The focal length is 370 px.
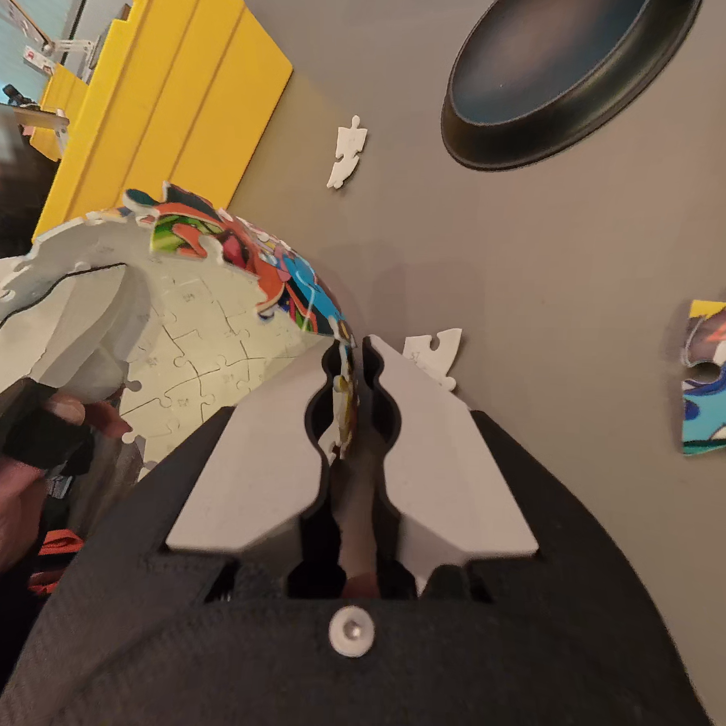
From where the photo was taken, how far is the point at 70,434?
15.4 cm

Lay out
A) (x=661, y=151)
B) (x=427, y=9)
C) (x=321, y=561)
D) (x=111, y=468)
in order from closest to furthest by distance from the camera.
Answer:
1. (x=661, y=151)
2. (x=321, y=561)
3. (x=427, y=9)
4. (x=111, y=468)

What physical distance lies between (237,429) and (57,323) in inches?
4.00

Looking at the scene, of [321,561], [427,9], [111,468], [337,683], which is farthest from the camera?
[111,468]

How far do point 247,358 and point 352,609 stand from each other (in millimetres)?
139

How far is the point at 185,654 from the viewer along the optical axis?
0.149 feet

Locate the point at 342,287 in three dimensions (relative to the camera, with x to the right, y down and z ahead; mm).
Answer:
(-11, -40, 202)

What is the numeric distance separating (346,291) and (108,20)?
17.122 ft

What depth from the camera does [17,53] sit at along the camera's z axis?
3319 millimetres

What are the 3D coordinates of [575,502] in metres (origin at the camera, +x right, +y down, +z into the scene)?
(0.041, 0.027, 0.072)

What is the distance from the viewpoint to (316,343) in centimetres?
12.9

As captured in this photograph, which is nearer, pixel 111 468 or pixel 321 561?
pixel 321 561

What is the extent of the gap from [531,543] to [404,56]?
255 mm

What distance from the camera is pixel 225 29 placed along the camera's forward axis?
0.884ft

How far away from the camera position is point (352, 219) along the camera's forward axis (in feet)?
0.694

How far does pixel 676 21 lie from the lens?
0.403 ft

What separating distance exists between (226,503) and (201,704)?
3.2 cm

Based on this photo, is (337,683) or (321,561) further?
(321,561)

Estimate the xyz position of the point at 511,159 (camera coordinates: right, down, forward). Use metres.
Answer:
(0.058, -0.079, 0.151)

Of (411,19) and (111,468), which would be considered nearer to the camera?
(411,19)

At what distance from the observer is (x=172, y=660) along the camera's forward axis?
0.146ft

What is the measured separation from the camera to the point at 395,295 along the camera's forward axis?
17.6cm

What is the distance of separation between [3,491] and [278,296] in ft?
0.475
